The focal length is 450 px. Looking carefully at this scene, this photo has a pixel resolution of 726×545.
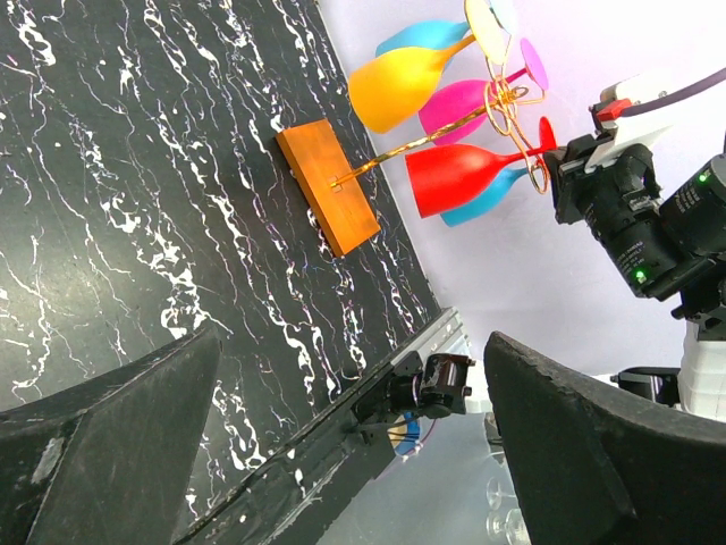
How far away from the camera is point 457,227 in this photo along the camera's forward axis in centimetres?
88.0

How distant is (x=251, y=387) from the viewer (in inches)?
21.44

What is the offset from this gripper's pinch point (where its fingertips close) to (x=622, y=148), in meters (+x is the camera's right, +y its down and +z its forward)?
(0.222, -0.124, 0.213)

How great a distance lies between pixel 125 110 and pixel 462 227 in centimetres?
60.8

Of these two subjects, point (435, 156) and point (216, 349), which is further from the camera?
point (435, 156)

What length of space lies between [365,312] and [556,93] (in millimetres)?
465

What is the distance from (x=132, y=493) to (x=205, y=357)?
4.7 cm

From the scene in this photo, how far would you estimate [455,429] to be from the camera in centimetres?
85.8

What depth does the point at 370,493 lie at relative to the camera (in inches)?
25.65

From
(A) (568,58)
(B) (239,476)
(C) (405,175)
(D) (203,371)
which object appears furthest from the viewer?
(C) (405,175)

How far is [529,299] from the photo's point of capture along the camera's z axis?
848 millimetres

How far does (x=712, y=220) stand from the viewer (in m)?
0.315

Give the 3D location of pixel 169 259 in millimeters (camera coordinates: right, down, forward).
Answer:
(-211, -19, 506)

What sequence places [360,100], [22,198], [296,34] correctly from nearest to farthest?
[22,198]
[360,100]
[296,34]

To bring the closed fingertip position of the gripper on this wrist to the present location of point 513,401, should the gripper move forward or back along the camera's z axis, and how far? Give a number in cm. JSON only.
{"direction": "back", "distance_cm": 3.1}

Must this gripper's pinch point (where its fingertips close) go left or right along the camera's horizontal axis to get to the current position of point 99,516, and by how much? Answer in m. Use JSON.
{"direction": "left", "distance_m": 0.045}

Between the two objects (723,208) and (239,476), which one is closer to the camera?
(723,208)

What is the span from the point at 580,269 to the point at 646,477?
2.604 feet

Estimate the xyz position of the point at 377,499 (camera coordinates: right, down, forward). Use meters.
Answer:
(0.033, 0.332, 0.658)

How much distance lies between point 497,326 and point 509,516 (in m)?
0.379

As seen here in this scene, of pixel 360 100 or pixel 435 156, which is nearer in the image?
pixel 435 156

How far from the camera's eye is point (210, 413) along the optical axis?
49.8 centimetres

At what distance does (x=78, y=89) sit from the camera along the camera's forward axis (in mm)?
475

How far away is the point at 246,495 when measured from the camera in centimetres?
50.7

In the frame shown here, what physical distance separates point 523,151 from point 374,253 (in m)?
0.346

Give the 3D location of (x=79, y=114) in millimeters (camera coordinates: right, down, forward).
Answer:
(-293, -172, 469)

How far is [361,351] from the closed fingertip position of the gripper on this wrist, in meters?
0.568
